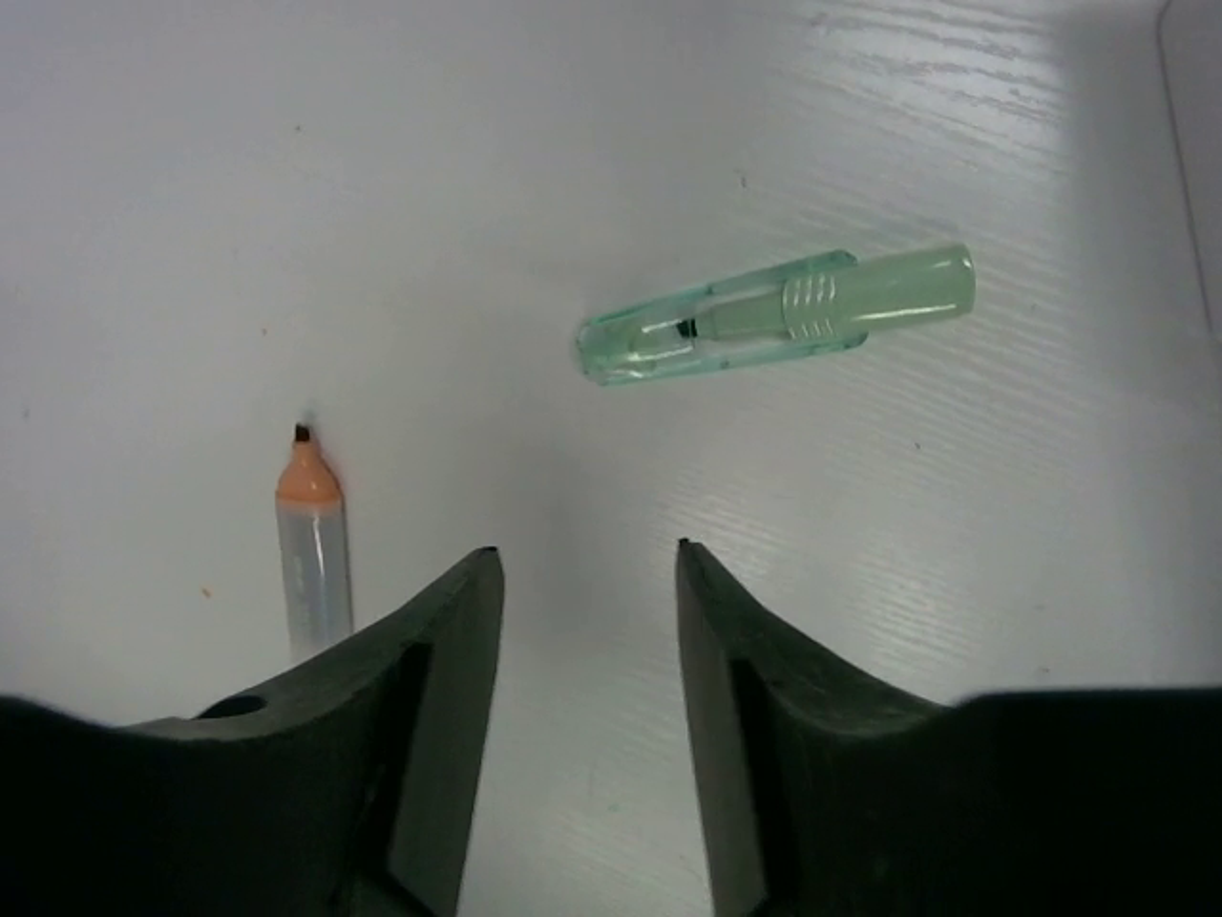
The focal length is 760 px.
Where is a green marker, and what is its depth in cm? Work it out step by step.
Location: (808, 306)
Edge pixels: (579, 356), (973, 272)
Apparent span = √((973 − 579)² + (356 − 272)²) = 403 px
Actual span ≈ 11.4 cm
Depth = focal length × actual span ÷ apparent span = 760 × 11.4 ÷ 403 = 21.5 cm
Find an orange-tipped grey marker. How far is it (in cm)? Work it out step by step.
Location: (312, 533)
Edge pixels: (281, 545), (344, 540)
Apparent span = √((344 − 281)² + (545 − 540)²) = 63 px
Actual span ≈ 2.3 cm
Depth = focal length × actual span ÷ apparent span = 760 × 2.3 ÷ 63 = 27.7 cm
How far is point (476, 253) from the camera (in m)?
0.23
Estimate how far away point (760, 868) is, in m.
0.07
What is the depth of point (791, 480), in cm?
23.3
